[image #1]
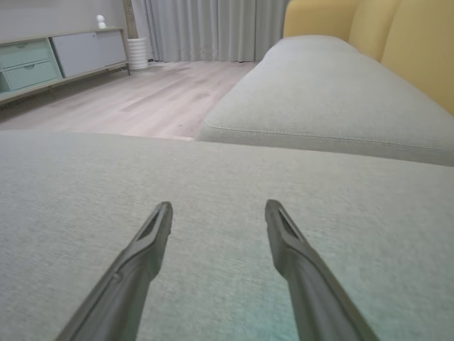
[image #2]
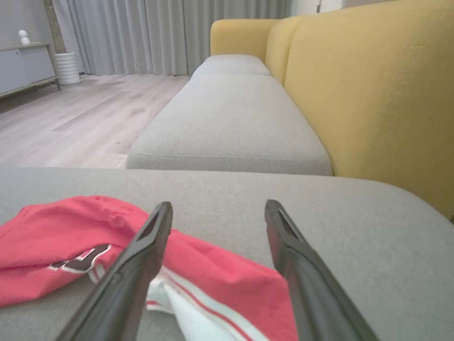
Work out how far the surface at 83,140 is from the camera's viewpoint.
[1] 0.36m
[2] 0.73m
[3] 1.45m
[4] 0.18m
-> [3] 1.45m
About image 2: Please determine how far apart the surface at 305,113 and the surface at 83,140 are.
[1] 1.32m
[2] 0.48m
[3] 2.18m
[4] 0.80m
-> [1] 1.32m
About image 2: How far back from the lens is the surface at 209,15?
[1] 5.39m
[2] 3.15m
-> [2] 3.15m
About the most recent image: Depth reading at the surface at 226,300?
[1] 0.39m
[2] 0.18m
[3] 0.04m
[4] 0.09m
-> [2] 0.18m
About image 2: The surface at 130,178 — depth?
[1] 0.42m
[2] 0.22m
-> [1] 0.42m
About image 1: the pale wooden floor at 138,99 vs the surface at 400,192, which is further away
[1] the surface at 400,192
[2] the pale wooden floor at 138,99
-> [2] the pale wooden floor at 138,99
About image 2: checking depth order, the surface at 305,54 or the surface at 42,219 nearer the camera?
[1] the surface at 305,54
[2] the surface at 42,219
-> [2] the surface at 42,219
